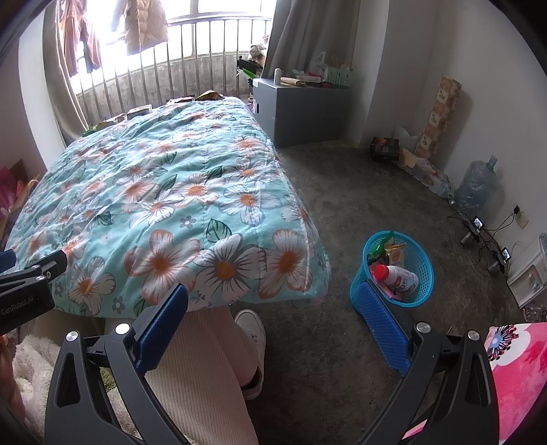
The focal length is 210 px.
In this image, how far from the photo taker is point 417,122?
1349mm

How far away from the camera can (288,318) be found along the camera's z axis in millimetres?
639

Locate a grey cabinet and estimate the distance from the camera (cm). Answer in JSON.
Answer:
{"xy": [301, 109], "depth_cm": 116.0}

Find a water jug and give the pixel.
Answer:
[477, 186]

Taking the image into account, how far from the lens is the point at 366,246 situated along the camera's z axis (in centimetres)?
55.6

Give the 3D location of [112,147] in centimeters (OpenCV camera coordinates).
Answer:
(-34.3, -17.0, 33.8)

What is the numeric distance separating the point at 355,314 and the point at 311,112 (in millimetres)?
1182

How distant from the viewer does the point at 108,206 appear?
212mm

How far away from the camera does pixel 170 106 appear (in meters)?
0.453

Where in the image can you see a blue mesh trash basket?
(422, 274)

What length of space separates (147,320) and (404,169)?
62.85 inches

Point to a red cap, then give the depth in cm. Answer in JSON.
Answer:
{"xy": [381, 272], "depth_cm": 48.1}

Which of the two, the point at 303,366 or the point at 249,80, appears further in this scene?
the point at 249,80

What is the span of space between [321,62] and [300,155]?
718 millimetres

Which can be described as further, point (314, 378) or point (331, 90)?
point (331, 90)

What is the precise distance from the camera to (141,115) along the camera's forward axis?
46.1 cm

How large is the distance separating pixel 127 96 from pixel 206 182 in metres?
2.450

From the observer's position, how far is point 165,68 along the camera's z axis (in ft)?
5.186

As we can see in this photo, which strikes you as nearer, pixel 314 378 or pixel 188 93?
pixel 314 378

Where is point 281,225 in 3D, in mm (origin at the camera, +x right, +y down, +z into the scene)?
(10, -1, 216)

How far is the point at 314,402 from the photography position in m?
0.456
